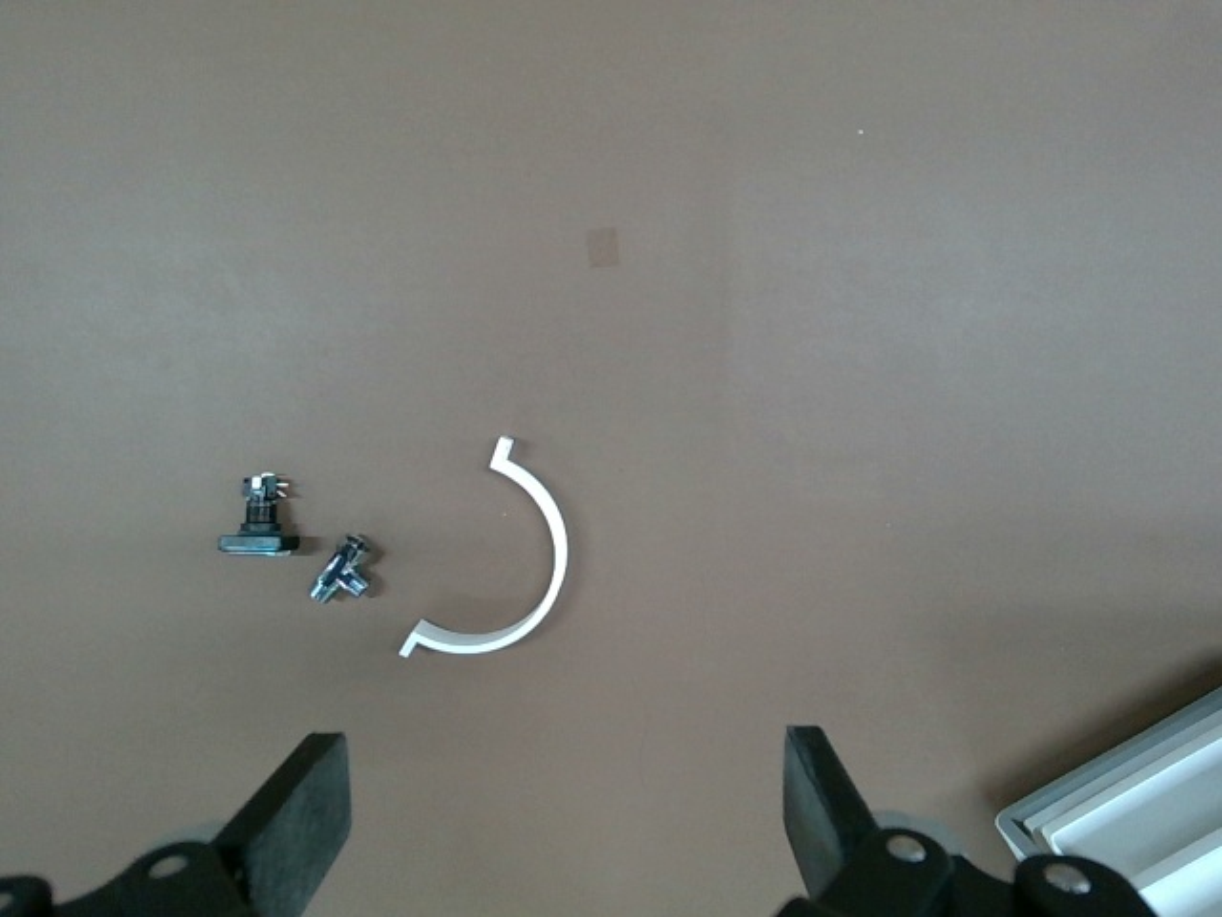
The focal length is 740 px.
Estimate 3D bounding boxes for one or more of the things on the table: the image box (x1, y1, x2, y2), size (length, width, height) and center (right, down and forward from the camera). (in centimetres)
- white curved plastic part: [399, 436, 569, 657]; [19.3, 9.5, 1.5]; [-8.7, 8.9, 60.0] cm

